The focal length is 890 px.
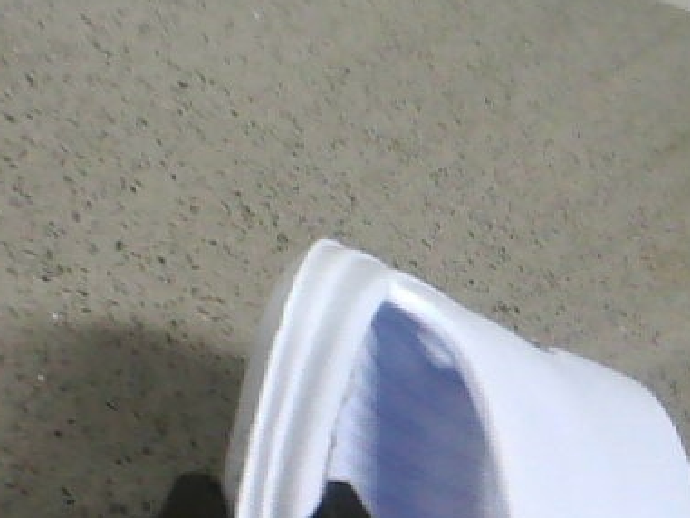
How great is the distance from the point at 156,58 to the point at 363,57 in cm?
11.4

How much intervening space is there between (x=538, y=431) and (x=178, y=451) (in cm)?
13.7

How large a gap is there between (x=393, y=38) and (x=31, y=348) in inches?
10.07

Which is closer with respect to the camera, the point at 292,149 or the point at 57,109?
the point at 57,109

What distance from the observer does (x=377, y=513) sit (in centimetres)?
13.6

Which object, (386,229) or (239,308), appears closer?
(239,308)

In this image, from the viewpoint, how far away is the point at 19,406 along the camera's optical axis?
8.82 inches

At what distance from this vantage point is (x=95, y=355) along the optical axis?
0.804ft

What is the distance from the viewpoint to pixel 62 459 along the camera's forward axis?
8.84 inches

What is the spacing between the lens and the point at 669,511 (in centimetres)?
15.1

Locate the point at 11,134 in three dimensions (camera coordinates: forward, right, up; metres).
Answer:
(0.265, -0.101, 0.038)

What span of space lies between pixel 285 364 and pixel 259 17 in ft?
0.944

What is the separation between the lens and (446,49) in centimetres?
45.3

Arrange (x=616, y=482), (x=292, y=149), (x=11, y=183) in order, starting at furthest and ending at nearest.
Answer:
1. (x=292, y=149)
2. (x=11, y=183)
3. (x=616, y=482)

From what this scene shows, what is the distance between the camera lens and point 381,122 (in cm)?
38.9

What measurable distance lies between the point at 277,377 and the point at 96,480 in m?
0.140

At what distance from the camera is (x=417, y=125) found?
405 millimetres

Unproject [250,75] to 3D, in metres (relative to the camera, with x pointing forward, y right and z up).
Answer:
(0.349, -0.037, 0.072)

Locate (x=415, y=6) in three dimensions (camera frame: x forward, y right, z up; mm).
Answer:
(455, 34, 125)

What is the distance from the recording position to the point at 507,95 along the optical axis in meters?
0.469

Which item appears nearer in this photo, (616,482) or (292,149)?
(616,482)

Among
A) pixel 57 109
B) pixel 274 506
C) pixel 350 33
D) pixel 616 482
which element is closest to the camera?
pixel 274 506

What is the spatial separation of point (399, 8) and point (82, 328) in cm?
26.3
